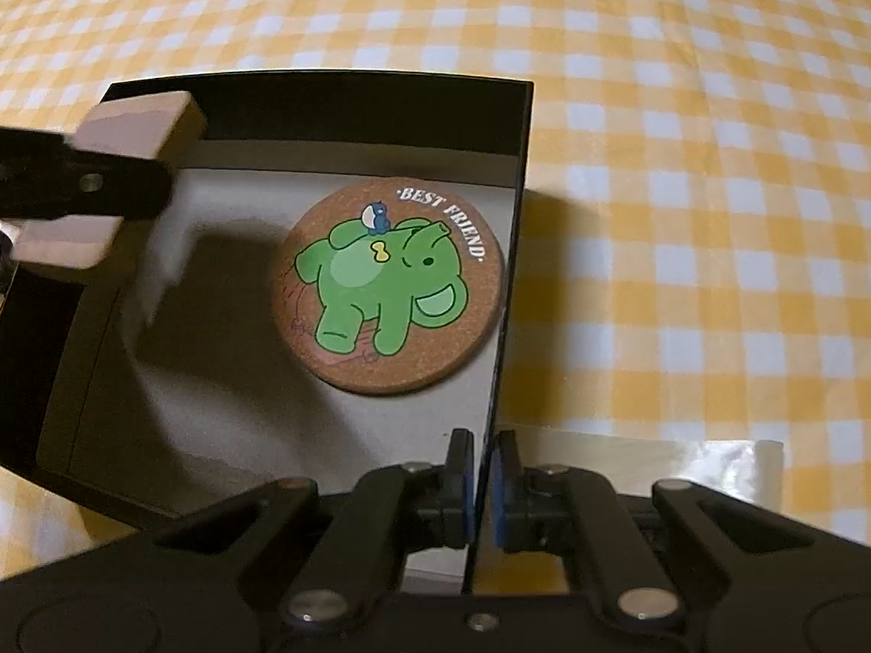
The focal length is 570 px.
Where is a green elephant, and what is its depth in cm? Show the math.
Position in the image: (393, 286)
Endpoints: (320, 302), (459, 262)
Size in pixels = √((459 − 320)² + (302 − 262)²) = 145 px
Actual size ≈ 6.0 cm
Distance = focal length × actual size ÷ size in pixels = 570 × 6.0 ÷ 145 = 23.6 cm
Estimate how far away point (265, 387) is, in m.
0.219
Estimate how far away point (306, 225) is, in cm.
24.2
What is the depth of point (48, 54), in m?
0.319
